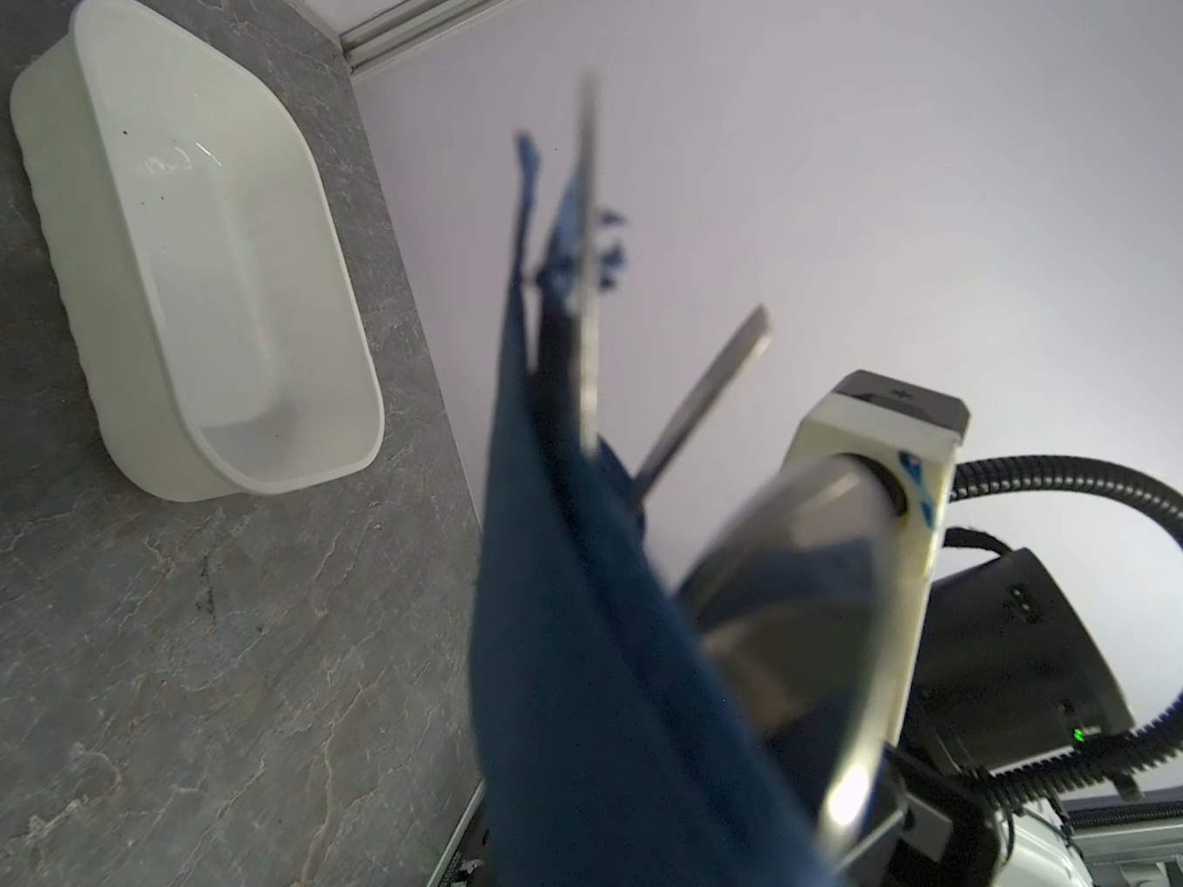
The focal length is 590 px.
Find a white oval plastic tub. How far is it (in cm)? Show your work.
Location: (201, 272)
Endpoints: (58, 282), (326, 204)
Apparent span = √((326 - 58)² + (282 - 204)²) = 279 px
True span ≈ 17.3 cm
Depth = focal length × true span / apparent span = 590 × 17.3 / 279 = 36.6 cm
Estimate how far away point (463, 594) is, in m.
0.59
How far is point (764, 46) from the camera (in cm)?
62.9
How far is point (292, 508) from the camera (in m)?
0.40
